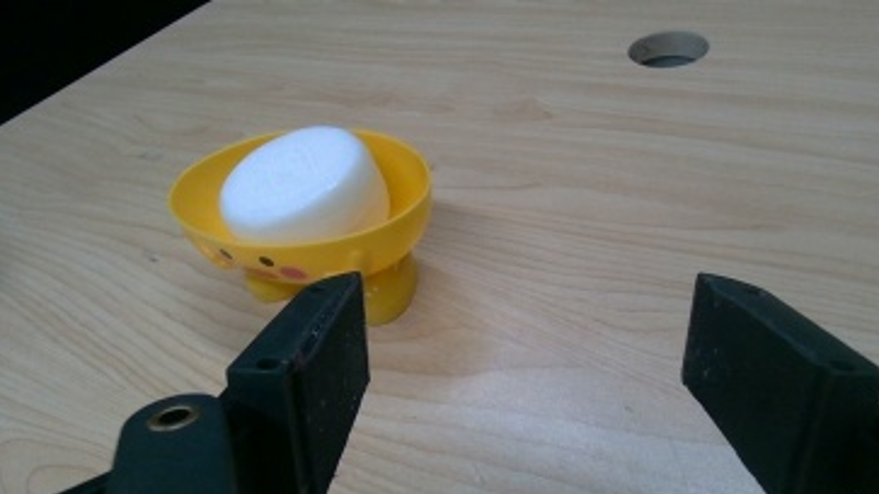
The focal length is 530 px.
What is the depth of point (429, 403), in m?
0.201
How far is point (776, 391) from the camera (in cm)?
7.5
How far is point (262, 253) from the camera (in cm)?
19.3
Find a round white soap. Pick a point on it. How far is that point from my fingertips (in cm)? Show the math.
Where the fingertips would meet: at (525, 321), depth ≈ 11.2 cm
Round white soap: at (303, 194), depth ≈ 19.6 cm
Forward = object depth - fingertip depth = 19.6 - 11.2 = 8.4 cm
Right of the fingertips ≈ -7.6 cm
Down from the fingertips ≈ -4.2 cm
Total distance = √(forward² + right² + down²) = √(8.4² + (-7.6)² + (-4.2)²) = 12.1 cm
